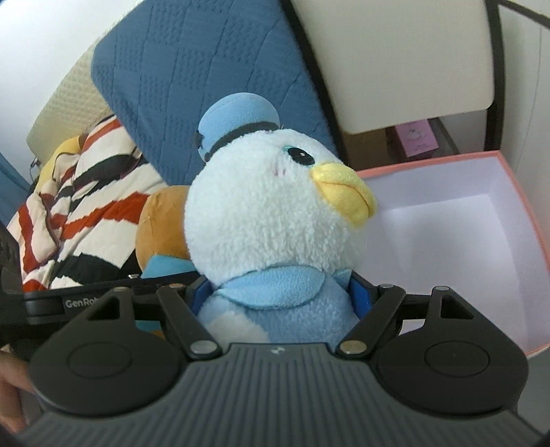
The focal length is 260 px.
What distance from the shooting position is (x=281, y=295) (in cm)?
9.2

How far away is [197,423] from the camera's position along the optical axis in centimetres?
3.6

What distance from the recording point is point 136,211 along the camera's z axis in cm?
49.9

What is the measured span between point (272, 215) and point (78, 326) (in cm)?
7.8

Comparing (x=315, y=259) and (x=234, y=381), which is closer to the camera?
(x=234, y=381)

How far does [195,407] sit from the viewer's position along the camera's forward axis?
0.132ft

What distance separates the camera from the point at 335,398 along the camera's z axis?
0.145ft

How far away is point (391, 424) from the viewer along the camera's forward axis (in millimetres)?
35

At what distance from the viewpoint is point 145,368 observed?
4.9 centimetres

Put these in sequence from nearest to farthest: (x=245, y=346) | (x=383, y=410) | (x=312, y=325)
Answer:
(x=383, y=410) < (x=245, y=346) < (x=312, y=325)

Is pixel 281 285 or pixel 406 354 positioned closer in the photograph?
pixel 406 354

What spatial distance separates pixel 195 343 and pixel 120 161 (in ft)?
2.658

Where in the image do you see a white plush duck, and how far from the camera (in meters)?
(271,220), 0.093 meters

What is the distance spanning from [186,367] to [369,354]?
47mm

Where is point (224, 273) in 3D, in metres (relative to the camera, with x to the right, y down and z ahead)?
(-0.023, 0.020, 0.103)

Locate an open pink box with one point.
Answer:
[526,220]

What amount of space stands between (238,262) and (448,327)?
0.079 m

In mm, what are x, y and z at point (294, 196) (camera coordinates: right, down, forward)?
(5, -11, 96)

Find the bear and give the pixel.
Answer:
[161, 226]

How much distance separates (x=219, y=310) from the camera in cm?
9.5
